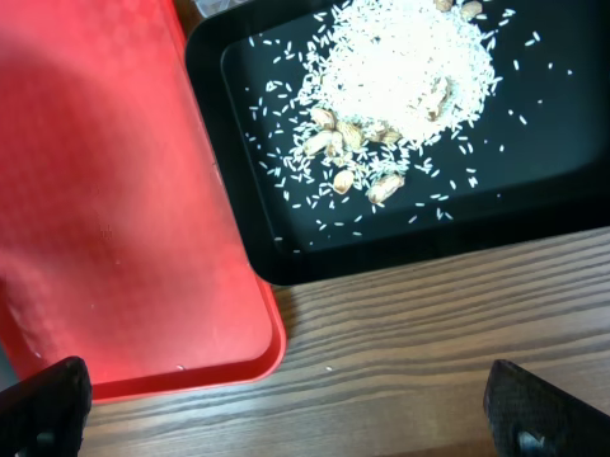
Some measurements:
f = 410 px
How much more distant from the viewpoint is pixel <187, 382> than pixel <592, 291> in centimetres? 8.0 cm
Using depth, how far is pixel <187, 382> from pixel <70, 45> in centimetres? 30.6 cm
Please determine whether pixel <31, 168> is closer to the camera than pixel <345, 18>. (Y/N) N
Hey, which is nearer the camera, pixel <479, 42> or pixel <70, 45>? Pixel <479, 42>
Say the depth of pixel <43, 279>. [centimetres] 38.6 cm
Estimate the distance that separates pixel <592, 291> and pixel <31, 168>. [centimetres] 46.1 cm
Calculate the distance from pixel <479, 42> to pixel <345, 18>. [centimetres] 8.8 cm
